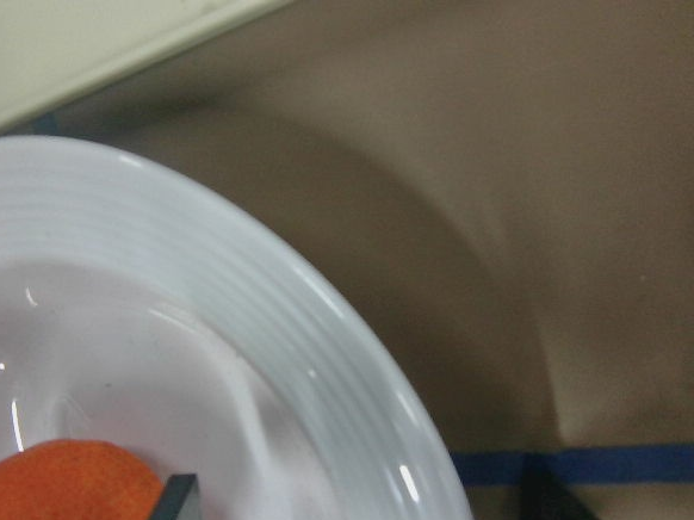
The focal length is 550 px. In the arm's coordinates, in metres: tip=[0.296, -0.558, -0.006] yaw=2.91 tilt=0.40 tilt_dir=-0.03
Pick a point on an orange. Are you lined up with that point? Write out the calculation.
Orange: at (64, 497)
Spot straight below the gripper: (355, 485)
Offset right in the image ≈ -0.067 m
Offset up in the image ≈ 0.006 m, after correcting for the viewing angle (in raw pixels, the point is below the landing spot)
Image right, in the arm's axes = (cos(yaw), sin(yaw)) = (cos(2.91), sin(2.91)) = (-0.973, 0.230)
Image up, in the arm's axes = (-sin(yaw), cos(yaw)) = (-0.230, -0.973)
Move = offset right × image right + offset up × image up = -0.067 × (-0.973, 0.230) + 0.006 × (-0.230, -0.973) = (0.064, -0.021) m
Target = tip + move = (0.296, -0.558) + (0.064, -0.021) = (0.360, -0.579) m
Distance to move = √(0.064² + (-0.021)²) = 0.067 m
Lined up (within 0.02 m)? 0.067 ≥ 0.02, so no
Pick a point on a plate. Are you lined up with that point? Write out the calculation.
Plate: at (112, 304)
Spot straight below the gripper: (355, 485)
Offset right in the image ≈ -0.066 m
Offset up in the image ≈ 0.053 m
Image right, in the arm's axes = (cos(yaw), sin(yaw)) = (cos(2.91), sin(2.91)) = (-0.973, 0.230)
Image up, in the arm's axes = (-sin(yaw), cos(yaw)) = (-0.230, -0.973)
Move = offset right × image right + offset up × image up = -0.066 × (-0.973, 0.230) + 0.053 × (-0.230, -0.973) = (0.052, -0.067) m
Target = tip + move = (0.296, -0.558) + (0.052, -0.067) = (0.348, -0.625) m
Distance to move = √(0.052² + (-0.067)²) = 0.085 m
Lined up (within 0.02 m)? 0.085 ≥ 0.02, so no
